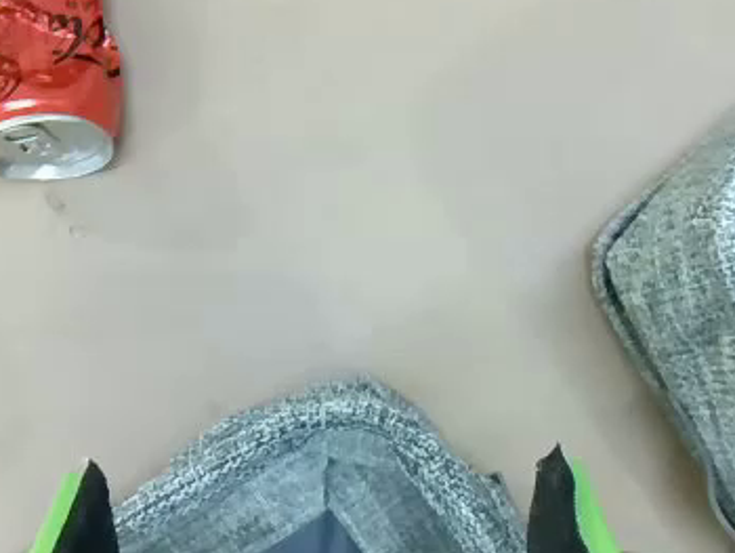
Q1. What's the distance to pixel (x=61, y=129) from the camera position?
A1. Approximately 22.2 centimetres

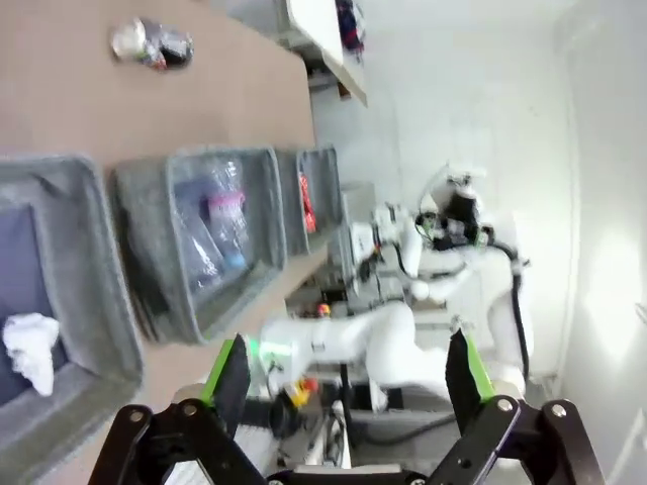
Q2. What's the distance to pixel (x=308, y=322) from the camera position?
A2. Approximately 94.8 centimetres

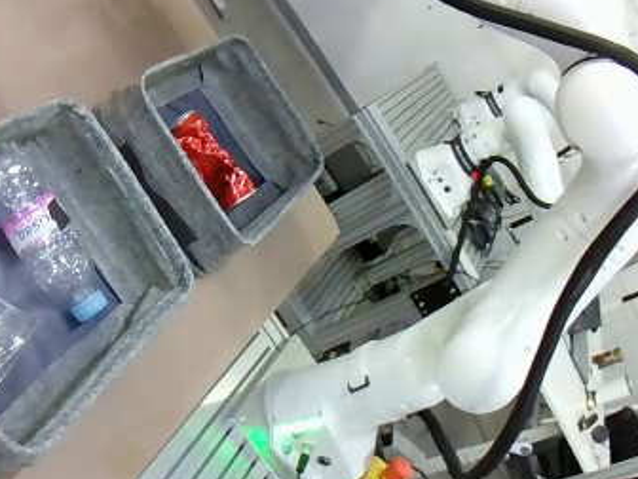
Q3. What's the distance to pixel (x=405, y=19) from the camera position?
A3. Approximately 347.5 centimetres

